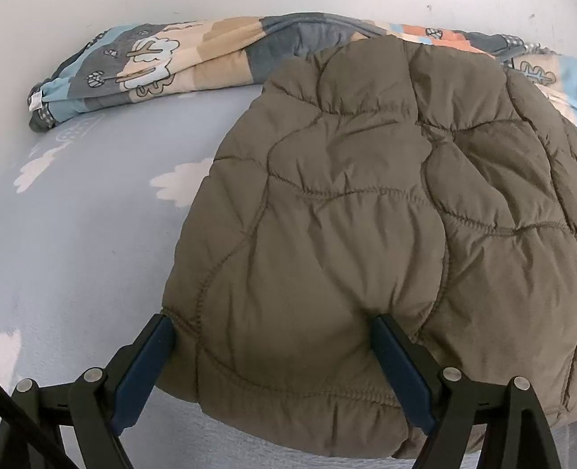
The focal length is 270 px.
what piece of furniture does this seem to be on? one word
bed
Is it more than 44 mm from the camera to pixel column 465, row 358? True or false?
True.
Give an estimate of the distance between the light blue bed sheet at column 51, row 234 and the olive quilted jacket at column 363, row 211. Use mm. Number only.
340
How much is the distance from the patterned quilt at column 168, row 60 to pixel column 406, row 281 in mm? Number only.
547
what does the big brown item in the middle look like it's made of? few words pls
padded, stitched fabric
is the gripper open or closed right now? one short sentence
The gripper is open.
